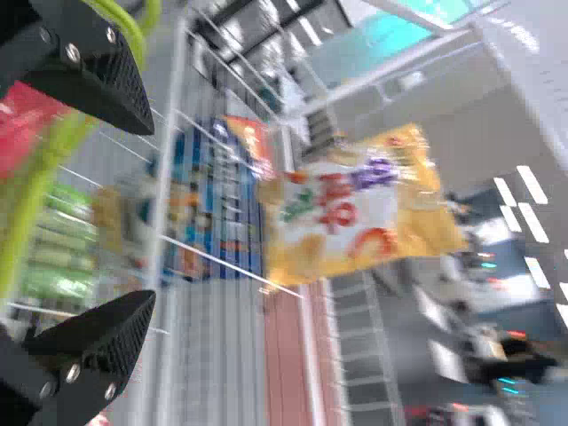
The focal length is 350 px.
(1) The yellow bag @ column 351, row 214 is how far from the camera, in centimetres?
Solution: The range from the camera to the yellow bag @ column 351, row 214 is 40.7 centimetres.
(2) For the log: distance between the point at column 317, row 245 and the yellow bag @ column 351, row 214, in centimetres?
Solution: The actual distance between the point at column 317, row 245 and the yellow bag @ column 351, row 214 is close to 5.4 centimetres.
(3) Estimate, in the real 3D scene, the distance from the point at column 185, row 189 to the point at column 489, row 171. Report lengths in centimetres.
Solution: The distance of the point at column 185, row 189 from the point at column 489, row 171 is about 219.1 centimetres.
